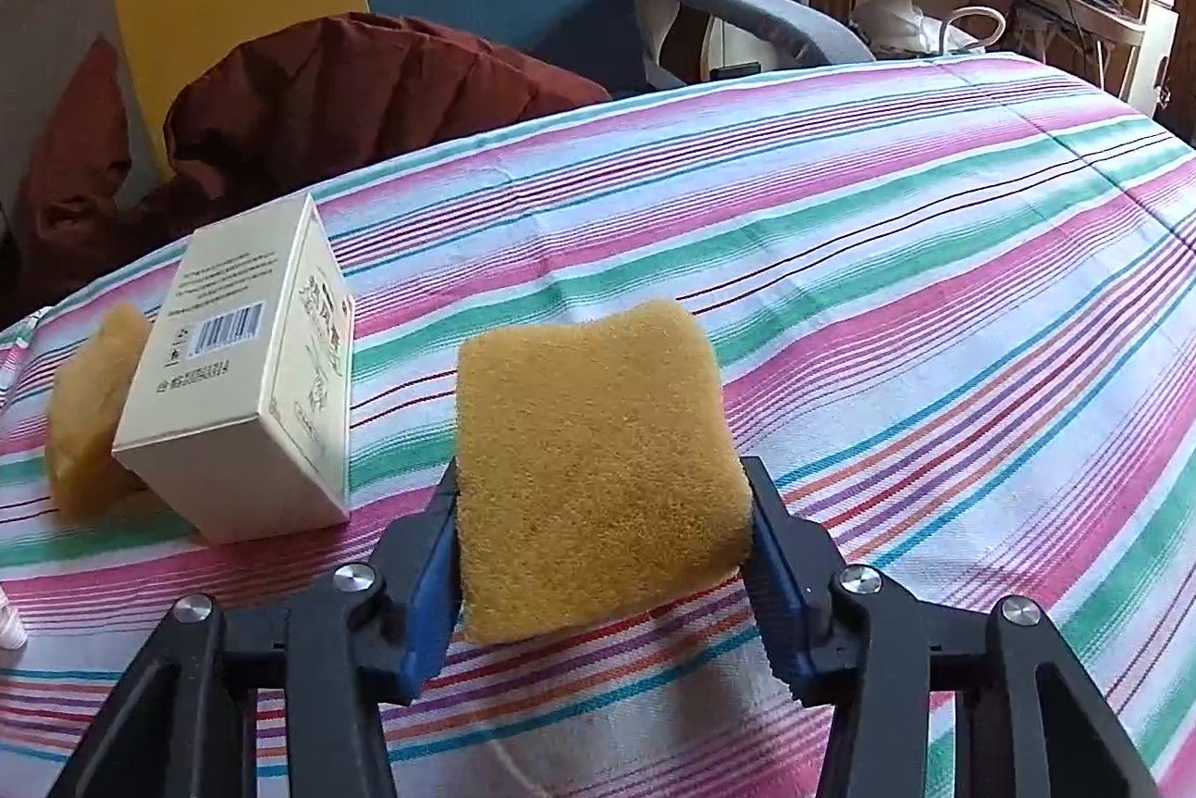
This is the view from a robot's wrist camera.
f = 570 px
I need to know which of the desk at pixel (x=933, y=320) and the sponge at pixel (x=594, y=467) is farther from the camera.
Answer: desk
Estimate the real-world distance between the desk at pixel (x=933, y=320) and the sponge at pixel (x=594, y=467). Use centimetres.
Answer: 13.7
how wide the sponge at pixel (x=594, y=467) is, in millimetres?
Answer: 52
